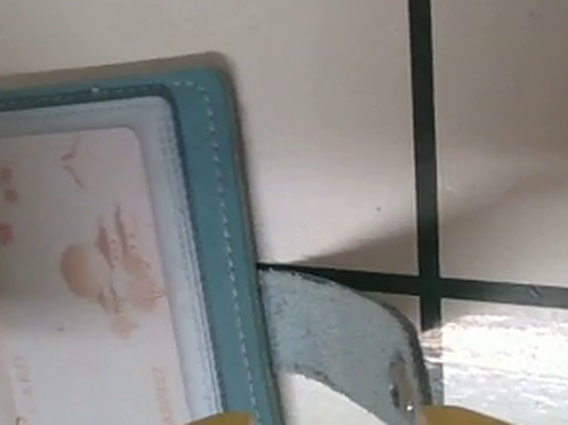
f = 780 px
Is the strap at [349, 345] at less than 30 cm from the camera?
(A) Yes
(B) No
A
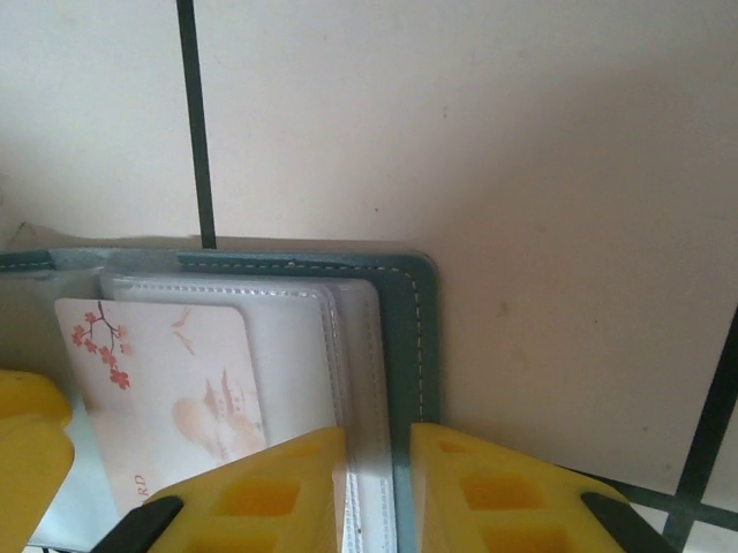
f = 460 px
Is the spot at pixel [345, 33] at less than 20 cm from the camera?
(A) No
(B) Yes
B
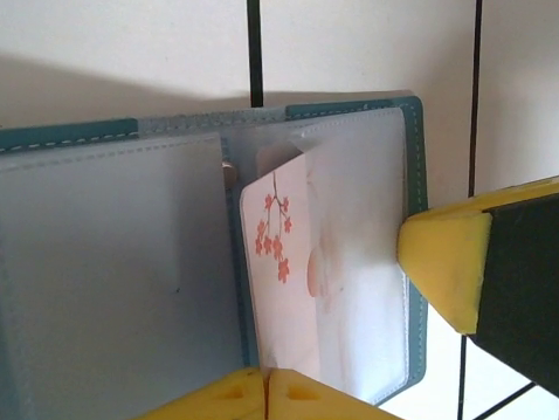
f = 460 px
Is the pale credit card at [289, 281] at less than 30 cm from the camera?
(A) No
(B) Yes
B
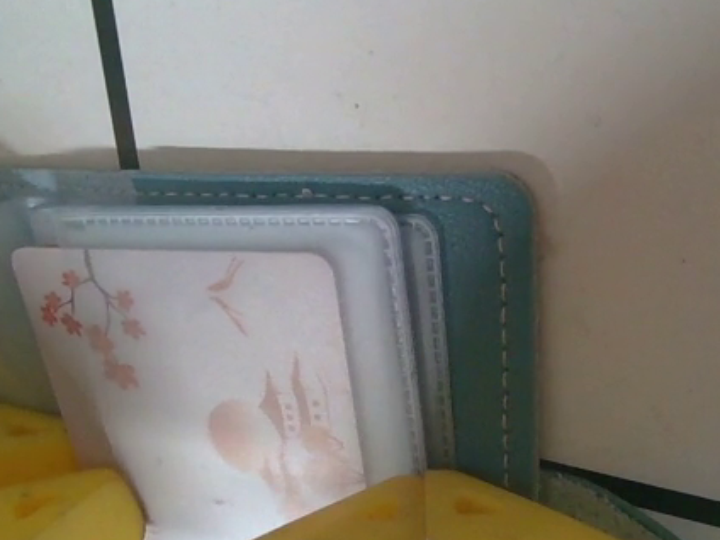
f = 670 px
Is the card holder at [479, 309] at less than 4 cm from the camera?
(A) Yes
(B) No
B
